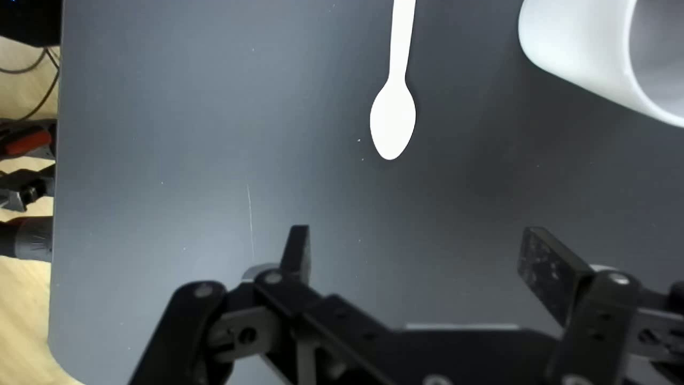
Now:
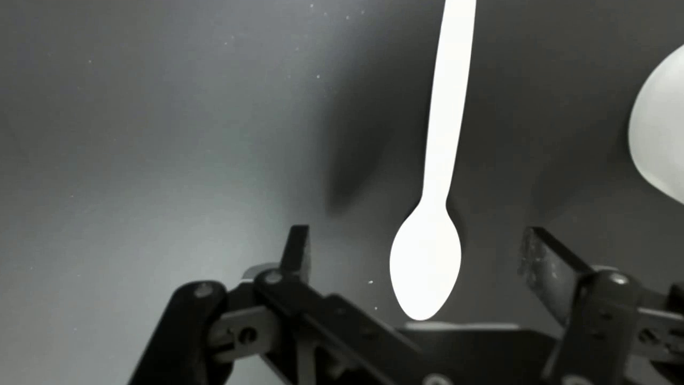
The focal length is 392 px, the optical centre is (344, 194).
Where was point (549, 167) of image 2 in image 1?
[470, 54]
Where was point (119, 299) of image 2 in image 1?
[192, 158]
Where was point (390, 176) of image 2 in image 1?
[369, 63]
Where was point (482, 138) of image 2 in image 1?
[427, 35]
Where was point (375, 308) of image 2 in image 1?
[362, 159]
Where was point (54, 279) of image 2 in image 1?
[149, 144]
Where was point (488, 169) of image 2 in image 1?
[431, 56]
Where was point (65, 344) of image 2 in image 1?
[155, 193]
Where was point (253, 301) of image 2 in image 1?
on the gripper
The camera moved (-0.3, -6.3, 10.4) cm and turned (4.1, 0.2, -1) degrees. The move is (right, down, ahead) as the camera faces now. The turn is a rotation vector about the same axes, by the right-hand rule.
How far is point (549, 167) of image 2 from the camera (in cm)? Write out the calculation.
Match in image 1: (470, 54)
Lens distortion: small
Corrected for the turn = (470, 54) rotated by (-4.1, -0.2, 1) degrees = (468, 87)
Parallax in x = 468 - 549 = -81 px
Pixels from centre = 468 - 344 = 124 px
Depth = (focal length * move right - pixels from centre * move ahead) / parallax = (392 * (-0.3) - 124 * 10.4) / (-81) = (-117.6 - 1289.6) / (-81) = -1407.2 / (-81) = 17.4 cm
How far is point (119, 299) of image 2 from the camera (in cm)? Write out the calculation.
Match in image 1: (192, 158)
Lens distortion: small
Corrected for the turn = (192, 158) rotated by (-4.1, -0.2, 1) degrees = (191, 183)
Parallax in y = 183 - 299 = -116 px
Pixels from centre = 183 - 194 = -11 px
Depth = (focal length * move down - pixels from centre * move ahead) / parallax = (392 * (-6.3) - (-11) * 10.4) / (-116) = (-2469.6 - (-114.4)) / (-116) = -2355.2 / (-116) = 20.3 cm
